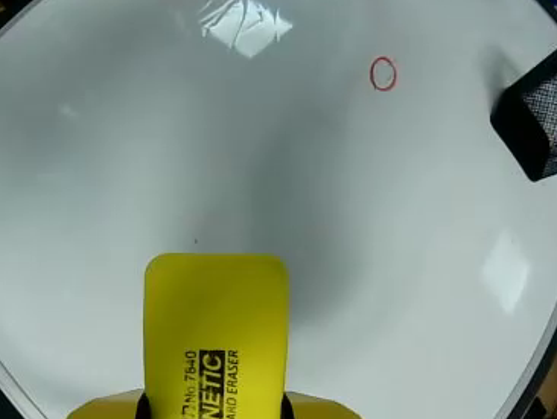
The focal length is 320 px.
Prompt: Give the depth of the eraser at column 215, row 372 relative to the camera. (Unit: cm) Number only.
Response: 8.5

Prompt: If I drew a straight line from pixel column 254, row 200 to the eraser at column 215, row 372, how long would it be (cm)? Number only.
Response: 11.6

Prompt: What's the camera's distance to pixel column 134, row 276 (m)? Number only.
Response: 0.168

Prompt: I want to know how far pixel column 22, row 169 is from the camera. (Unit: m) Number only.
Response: 0.171

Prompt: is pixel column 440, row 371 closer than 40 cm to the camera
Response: yes

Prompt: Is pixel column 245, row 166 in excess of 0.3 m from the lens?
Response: no

